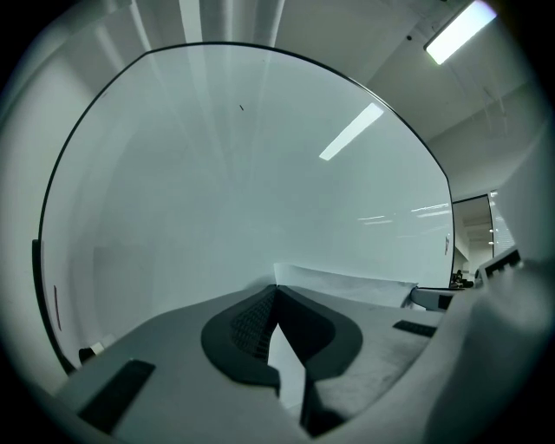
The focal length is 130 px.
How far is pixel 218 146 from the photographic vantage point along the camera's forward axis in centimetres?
11.5

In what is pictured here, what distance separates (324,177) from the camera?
12.7 centimetres

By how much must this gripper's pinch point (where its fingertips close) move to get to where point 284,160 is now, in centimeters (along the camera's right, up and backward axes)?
(-0.2, 11.5, -1.3)

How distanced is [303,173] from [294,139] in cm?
4.4

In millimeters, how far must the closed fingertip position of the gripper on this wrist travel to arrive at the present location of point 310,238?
46

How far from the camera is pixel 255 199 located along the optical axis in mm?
117

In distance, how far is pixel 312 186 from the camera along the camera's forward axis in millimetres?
125

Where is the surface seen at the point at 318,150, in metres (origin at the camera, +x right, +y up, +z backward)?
(0.044, 0.079, -0.129)

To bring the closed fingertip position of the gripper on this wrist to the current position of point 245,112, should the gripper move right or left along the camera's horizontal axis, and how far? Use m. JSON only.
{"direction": "left", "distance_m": 0.045}

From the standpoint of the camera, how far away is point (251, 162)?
119 mm

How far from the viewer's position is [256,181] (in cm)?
11.8

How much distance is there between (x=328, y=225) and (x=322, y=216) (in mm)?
11

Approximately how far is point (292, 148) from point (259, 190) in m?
0.057

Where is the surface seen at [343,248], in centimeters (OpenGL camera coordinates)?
(6.8, -2.7, -12.6)

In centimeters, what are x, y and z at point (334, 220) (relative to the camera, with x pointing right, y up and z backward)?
(5.7, 0.2, -12.7)

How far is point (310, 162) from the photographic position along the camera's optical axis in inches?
4.98

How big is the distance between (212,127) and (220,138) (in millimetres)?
20

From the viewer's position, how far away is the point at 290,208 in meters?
0.120

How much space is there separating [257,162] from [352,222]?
0.115 m

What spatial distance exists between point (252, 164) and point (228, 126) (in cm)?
5.6

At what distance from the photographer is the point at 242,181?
11.6 centimetres
